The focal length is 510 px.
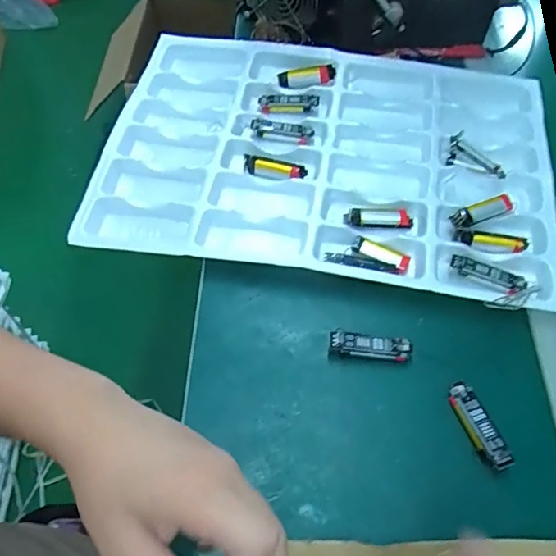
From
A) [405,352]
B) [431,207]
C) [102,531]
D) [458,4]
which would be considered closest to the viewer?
[102,531]

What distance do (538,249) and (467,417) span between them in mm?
190

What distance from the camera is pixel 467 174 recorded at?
0.541 meters

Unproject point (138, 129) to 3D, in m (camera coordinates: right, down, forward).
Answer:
(-0.155, -0.165, 0.566)

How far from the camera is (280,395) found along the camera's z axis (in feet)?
1.363

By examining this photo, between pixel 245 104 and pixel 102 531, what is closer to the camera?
pixel 102 531

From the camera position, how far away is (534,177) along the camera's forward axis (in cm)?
52.5

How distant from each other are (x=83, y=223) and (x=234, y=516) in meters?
0.346

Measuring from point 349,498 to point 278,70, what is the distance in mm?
488

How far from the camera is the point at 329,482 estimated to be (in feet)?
1.239

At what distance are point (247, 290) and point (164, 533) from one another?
9.59 inches

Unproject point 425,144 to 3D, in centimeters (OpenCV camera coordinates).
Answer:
(16.3, -14.8, 56.6)

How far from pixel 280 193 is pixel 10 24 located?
2273mm

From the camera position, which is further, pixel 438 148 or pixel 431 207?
pixel 438 148

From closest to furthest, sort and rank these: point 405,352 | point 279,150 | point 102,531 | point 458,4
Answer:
1. point 102,531
2. point 405,352
3. point 279,150
4. point 458,4

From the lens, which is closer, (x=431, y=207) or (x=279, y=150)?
(x=431, y=207)

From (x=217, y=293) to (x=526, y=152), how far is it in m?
0.375

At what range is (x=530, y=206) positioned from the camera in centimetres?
51.3

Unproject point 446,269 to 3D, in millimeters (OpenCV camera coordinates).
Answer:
(159, -8, 480)

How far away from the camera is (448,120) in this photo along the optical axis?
58.3 cm

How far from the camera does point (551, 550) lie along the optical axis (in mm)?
342

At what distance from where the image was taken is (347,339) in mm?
425

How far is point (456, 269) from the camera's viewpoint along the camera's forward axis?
1.557 feet
